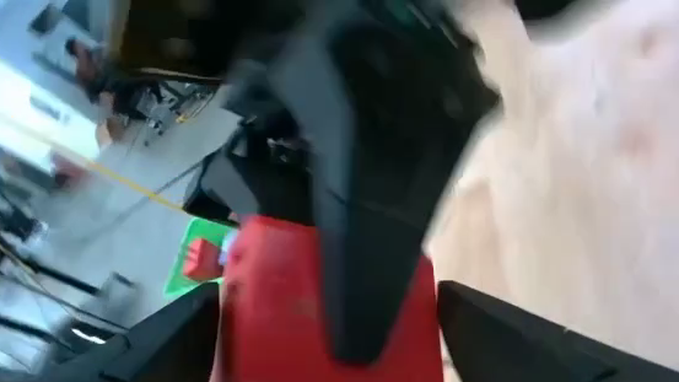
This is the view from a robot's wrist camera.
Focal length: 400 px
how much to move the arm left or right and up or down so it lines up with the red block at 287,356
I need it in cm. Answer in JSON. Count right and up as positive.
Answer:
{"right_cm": -1.0, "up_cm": -0.6}
